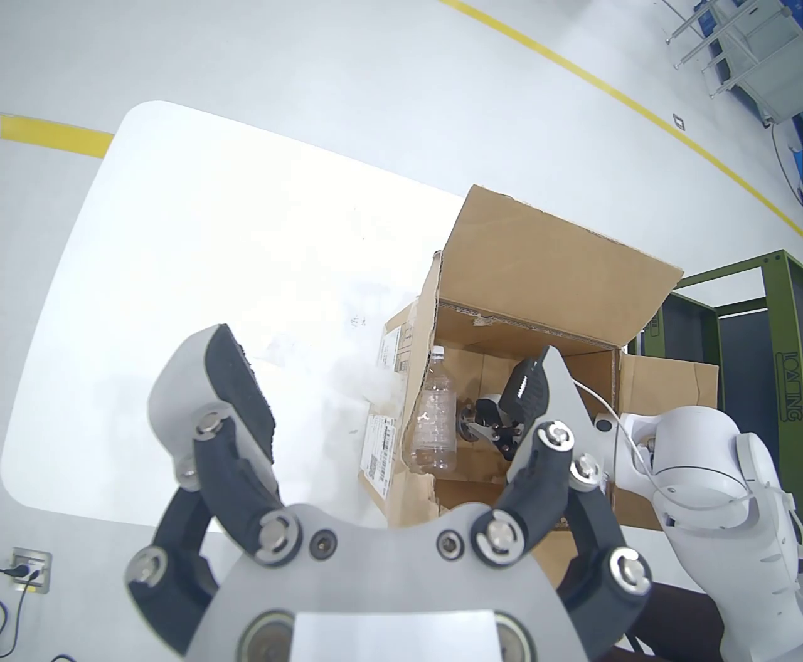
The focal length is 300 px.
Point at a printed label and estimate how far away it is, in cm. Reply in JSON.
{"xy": [380, 430], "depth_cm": 37.1}
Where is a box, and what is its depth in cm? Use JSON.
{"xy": [517, 281], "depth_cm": 33.1}
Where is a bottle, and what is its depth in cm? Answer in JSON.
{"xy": [433, 451], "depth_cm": 42.0}
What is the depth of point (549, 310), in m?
0.360
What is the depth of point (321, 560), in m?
0.058
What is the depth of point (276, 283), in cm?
44.5
